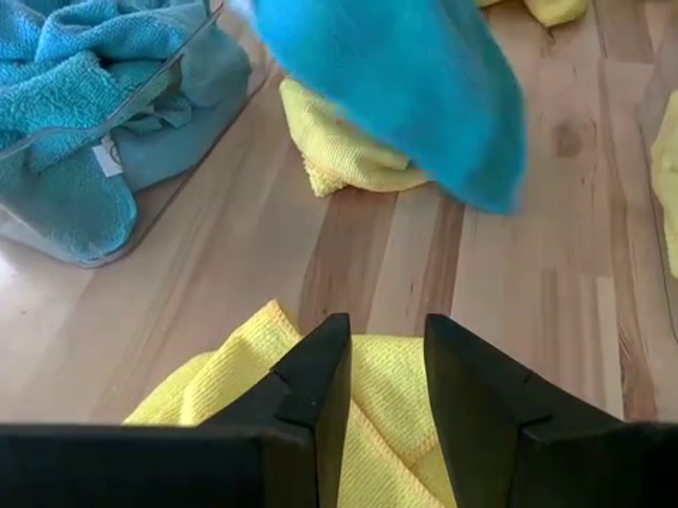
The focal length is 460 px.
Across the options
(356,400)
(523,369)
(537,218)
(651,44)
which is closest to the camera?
(523,369)

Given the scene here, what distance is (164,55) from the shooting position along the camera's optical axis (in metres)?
0.29

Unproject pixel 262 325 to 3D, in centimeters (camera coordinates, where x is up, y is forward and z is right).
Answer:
(-3.3, 21.1, -3.5)

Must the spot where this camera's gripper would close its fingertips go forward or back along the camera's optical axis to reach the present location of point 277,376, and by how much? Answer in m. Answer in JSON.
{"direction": "back", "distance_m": 0.037}

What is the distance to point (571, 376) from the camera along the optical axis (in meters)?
0.23

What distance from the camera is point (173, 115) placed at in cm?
30.4

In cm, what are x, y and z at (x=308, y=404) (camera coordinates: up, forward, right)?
(-2.1, 6.4, -0.4)

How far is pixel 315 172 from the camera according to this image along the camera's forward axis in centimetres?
30.1

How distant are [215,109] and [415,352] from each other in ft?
0.79

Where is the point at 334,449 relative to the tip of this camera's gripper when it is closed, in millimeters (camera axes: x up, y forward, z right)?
(-12, -33, -14)

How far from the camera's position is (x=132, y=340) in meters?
0.26

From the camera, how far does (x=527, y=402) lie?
63 millimetres

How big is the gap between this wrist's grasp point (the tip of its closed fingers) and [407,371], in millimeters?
109

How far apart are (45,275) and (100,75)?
0.428ft

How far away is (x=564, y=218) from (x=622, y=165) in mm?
64

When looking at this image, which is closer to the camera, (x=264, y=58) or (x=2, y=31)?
(x=2, y=31)

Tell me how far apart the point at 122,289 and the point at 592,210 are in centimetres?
29.5

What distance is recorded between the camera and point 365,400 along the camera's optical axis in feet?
0.69

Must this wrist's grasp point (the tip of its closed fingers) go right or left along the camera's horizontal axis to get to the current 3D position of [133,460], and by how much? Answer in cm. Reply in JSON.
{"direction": "left", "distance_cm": 2.9}

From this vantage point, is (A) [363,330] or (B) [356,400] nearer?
(B) [356,400]

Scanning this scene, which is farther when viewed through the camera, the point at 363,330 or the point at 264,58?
the point at 264,58

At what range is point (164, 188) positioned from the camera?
1.072 ft

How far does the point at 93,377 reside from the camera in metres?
0.25

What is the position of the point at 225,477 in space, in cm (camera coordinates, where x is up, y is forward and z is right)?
(-1.7, 3.5, -0.9)

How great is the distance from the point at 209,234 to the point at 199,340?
0.07 meters

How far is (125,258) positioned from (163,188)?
0.06m

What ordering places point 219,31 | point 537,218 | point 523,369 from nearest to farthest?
point 523,369 < point 537,218 < point 219,31
